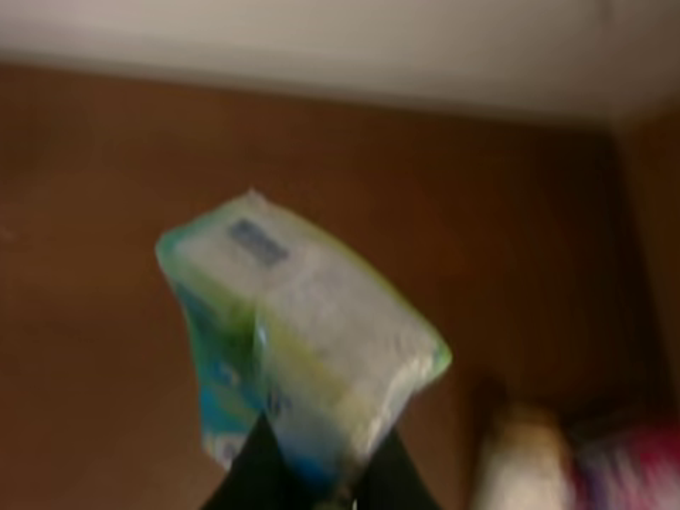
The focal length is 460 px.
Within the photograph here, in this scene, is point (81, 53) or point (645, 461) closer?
point (81, 53)

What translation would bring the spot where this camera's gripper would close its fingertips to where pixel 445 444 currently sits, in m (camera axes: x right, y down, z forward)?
(0.080, 0.101, 0.239)

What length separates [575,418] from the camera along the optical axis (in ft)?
1.298

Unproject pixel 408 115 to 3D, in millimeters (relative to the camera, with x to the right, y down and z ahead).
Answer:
(55, -112, 372)

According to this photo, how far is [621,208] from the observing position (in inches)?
19.03

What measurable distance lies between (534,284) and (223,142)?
0.936ft

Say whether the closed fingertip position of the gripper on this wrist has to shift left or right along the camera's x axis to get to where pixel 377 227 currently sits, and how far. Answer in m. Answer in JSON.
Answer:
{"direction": "right", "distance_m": 0.032}

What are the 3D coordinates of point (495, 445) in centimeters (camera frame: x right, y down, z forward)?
(10.9, 13.4, 32.8)

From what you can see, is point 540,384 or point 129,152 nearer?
point 129,152

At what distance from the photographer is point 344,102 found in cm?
34.4

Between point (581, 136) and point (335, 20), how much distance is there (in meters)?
0.307

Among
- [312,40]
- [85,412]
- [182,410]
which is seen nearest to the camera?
[85,412]

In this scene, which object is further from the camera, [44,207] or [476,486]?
[476,486]

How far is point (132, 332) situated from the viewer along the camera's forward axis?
0.249m

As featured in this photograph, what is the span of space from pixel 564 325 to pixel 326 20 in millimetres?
320

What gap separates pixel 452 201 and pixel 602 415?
0.743 ft

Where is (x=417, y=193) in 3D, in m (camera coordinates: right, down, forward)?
(0.060, -0.048, 0.362)

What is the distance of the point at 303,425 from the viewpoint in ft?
0.230

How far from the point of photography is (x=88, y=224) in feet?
0.814

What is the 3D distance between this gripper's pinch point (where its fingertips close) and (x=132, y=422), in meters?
0.190

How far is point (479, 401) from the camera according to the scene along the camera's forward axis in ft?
1.164

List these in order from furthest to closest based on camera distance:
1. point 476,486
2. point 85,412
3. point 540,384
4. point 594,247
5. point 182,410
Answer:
point 594,247 > point 540,384 > point 476,486 > point 182,410 > point 85,412

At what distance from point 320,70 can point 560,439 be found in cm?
31.3

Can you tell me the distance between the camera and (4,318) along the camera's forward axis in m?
0.222

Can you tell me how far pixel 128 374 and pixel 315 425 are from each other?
212 millimetres

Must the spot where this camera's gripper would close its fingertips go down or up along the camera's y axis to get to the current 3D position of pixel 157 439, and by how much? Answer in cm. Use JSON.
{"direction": "down", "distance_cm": 6.6}

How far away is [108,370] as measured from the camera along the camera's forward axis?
24.0cm
